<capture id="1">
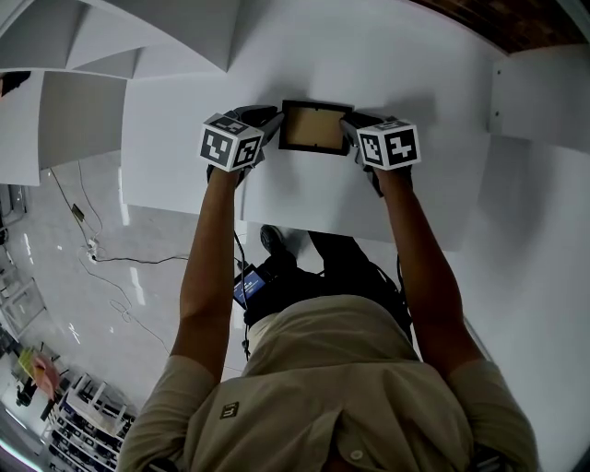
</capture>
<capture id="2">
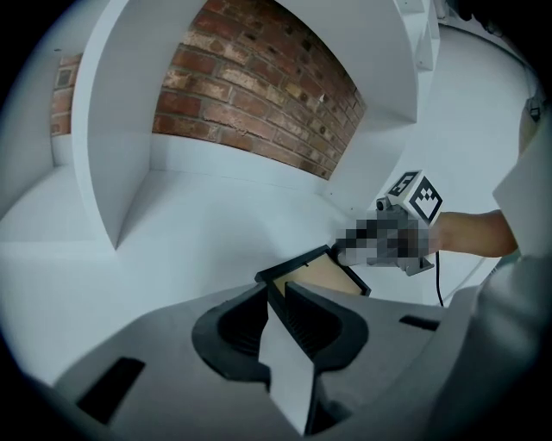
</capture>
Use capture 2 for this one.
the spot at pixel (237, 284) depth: 13.0 cm
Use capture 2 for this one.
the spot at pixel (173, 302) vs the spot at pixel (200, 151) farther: the spot at pixel (200, 151)
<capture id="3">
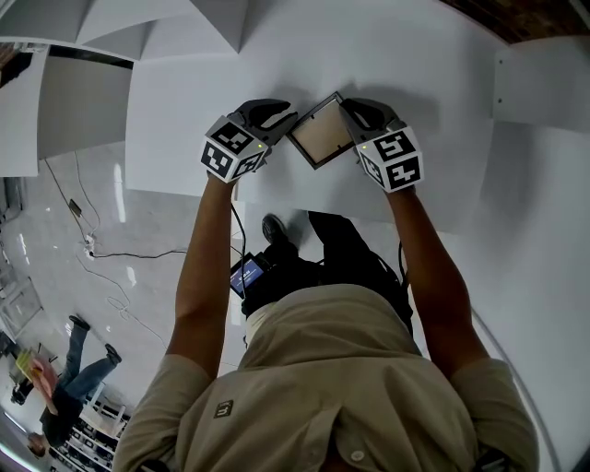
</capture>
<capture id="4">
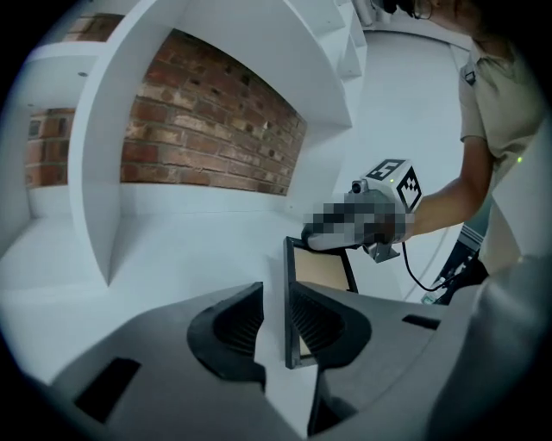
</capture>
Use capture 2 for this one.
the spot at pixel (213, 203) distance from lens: 22.2 cm
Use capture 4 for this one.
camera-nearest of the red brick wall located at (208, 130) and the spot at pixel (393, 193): the spot at pixel (393, 193)
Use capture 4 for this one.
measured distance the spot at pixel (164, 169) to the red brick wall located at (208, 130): 19.1 cm
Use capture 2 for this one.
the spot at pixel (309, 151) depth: 55.2 cm
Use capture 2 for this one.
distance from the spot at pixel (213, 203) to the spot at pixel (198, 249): 10.6 cm
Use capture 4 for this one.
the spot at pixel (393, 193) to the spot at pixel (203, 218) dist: 42.5 cm
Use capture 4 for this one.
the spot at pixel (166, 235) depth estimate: 22.0 cm
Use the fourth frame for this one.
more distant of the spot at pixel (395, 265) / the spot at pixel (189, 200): the spot at pixel (395, 265)
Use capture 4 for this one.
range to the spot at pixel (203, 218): 34.9 cm
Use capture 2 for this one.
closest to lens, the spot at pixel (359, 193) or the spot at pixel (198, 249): the spot at pixel (198, 249)
